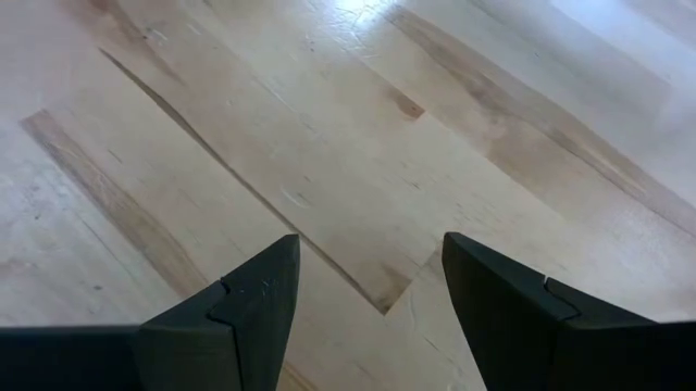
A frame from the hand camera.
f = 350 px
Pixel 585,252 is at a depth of 15.3 centimeters.
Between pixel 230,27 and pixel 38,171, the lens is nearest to pixel 38,171.
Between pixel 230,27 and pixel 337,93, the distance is 6.7 centimeters.
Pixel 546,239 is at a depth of 15.4 centimeters.
